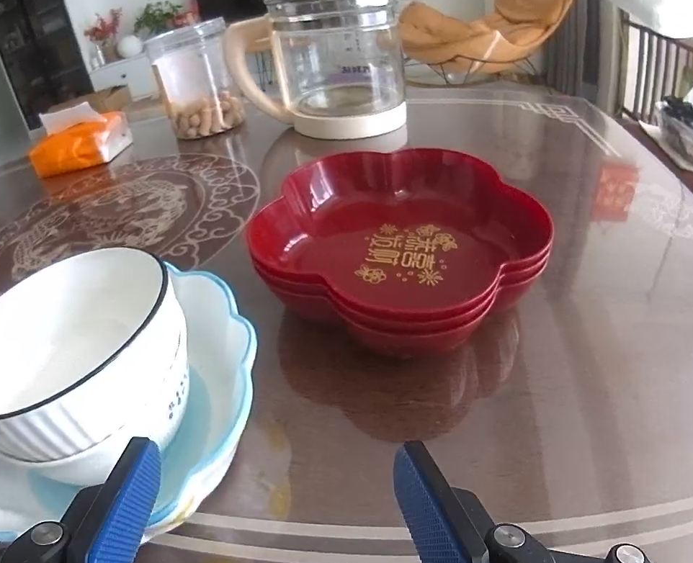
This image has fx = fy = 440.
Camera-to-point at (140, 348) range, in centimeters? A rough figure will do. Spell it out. Fourteen centimetres
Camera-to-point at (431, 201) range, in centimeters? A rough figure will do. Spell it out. Thirty-two centimetres
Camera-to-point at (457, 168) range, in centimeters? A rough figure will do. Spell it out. Thirty-one centimetres
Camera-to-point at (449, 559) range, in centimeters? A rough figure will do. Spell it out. Seven centimetres
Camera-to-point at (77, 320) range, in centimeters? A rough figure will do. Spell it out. Nineteen centimetres
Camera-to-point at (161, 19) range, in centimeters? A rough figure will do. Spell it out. Two hundred fifty centimetres
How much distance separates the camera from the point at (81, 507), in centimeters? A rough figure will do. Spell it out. Seven centimetres
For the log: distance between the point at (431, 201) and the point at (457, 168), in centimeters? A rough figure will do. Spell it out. Three centimetres
